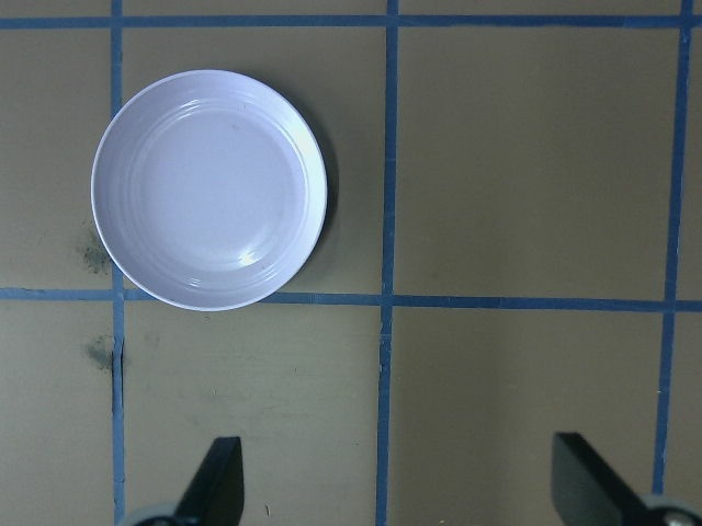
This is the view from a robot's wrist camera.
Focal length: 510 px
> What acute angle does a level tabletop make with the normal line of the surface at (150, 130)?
60 deg
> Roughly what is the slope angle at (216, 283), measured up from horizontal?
28 deg
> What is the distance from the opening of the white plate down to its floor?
0.023 m
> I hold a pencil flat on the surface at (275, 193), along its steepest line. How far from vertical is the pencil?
89 deg
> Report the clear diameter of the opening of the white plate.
0.186 m
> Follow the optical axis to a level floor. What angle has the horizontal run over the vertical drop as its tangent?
5 deg
